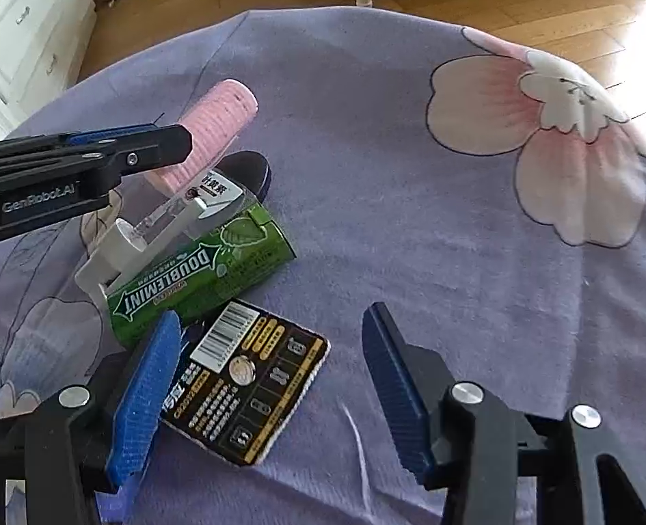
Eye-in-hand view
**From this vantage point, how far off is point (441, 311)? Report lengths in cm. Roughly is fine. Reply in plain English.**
The z-distance from the camera to point (441, 311) is 15 cm.

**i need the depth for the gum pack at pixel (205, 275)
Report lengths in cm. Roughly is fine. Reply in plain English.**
Relative to the camera, the gum pack at pixel (205, 275) sits at a depth of 16 cm.

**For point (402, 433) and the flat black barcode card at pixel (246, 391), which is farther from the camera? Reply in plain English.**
From the camera's viewpoint, the farther of point (402, 433) and the flat black barcode card at pixel (246, 391) is the flat black barcode card at pixel (246, 391).

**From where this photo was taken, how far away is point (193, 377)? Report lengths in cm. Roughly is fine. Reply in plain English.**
The depth of point (193, 377) is 15 cm.

